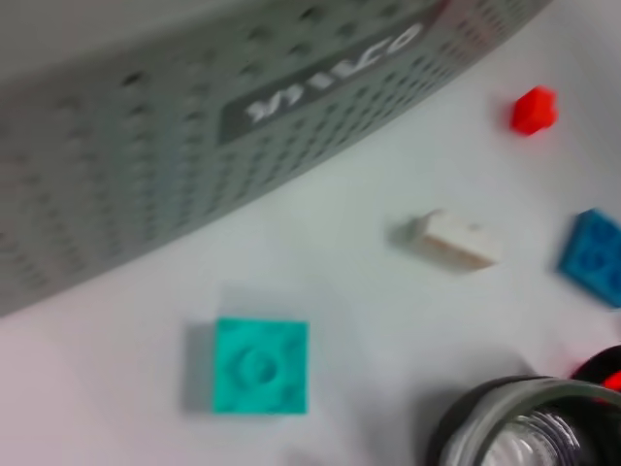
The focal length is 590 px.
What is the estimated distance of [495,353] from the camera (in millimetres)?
235

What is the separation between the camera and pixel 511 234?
0.251 m

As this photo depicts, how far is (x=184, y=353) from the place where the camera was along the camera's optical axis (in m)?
0.205

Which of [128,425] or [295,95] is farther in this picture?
[128,425]

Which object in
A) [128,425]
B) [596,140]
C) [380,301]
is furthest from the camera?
[596,140]

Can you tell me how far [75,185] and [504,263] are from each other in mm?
187

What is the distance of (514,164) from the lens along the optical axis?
26.1 cm

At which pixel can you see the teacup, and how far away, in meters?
[524,427], 0.228 meters

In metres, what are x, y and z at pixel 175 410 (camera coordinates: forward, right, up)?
(0.200, -0.043, -0.058)

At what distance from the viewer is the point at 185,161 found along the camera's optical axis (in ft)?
0.417

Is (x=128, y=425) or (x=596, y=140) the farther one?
(x=596, y=140)

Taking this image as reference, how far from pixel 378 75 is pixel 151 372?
123 millimetres

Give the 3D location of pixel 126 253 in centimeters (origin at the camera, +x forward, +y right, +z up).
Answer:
(17.6, -5.3, -0.5)

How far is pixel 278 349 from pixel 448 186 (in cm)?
10.2

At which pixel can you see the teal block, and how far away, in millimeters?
(260, 366), 202 millimeters

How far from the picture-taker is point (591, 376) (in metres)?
0.238

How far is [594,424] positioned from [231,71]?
19.6 centimetres

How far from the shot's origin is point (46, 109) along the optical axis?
80 mm

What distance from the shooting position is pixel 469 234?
0.228 metres
